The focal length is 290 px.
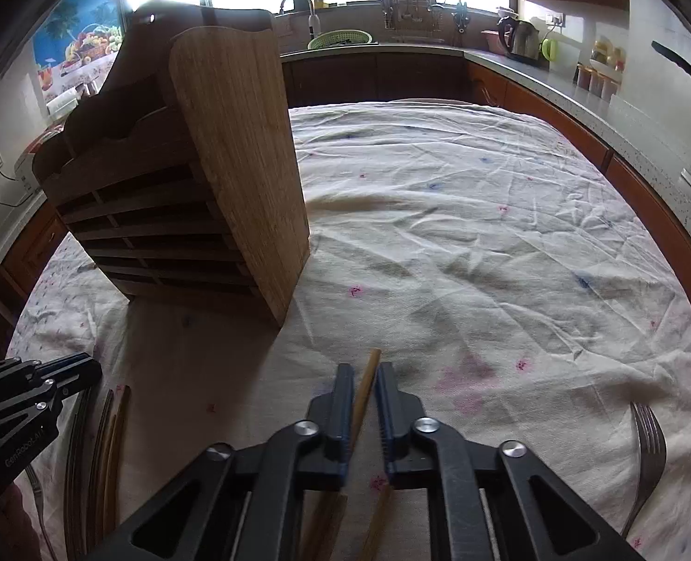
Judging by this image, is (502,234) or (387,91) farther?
(387,91)

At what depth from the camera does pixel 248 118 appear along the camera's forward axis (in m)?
0.088

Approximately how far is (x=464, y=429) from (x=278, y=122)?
0.508ft

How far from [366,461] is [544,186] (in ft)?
0.857

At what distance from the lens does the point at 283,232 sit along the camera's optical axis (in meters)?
0.138

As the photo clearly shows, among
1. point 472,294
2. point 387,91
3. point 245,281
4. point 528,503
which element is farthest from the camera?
point 387,91

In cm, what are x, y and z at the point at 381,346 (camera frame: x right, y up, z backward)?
(1.7, -3.1, -13.3)

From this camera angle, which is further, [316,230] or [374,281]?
[316,230]

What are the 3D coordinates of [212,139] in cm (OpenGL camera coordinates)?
(-4.2, 4.4, -7.4)

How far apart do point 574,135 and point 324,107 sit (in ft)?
1.434

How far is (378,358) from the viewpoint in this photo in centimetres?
12.9

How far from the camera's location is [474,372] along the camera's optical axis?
0.117 m

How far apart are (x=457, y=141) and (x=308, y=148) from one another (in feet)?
0.523

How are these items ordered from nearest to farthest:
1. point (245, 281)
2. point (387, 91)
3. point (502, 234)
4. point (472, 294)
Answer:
point (245, 281) < point (472, 294) < point (502, 234) < point (387, 91)

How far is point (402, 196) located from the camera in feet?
0.672

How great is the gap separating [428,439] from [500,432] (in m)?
0.056

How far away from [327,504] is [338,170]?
0.790ft

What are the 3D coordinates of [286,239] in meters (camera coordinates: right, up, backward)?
(-0.030, 0.021, -0.142)

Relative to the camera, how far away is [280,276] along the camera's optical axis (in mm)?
140

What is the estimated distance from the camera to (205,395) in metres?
0.124

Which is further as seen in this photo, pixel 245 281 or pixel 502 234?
pixel 502 234

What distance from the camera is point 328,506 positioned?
0.289ft

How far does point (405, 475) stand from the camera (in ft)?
0.205
